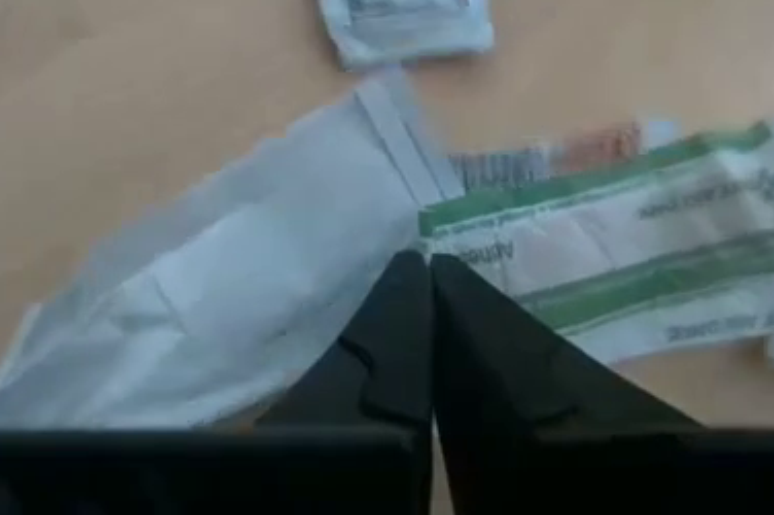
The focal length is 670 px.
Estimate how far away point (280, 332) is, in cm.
10.6
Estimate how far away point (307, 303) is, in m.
0.108
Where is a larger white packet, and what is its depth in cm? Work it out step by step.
Pixel: (674, 250)
Opposite edges: (627, 161), (674, 347)
Size in the image = √((674 - 627)² + (347 - 161)²) = 192 px
Real size ≈ 3.4 cm
Distance = focal length × real size / size in the image = 670 × 3.4 / 192 = 11.9 cm
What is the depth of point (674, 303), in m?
0.120
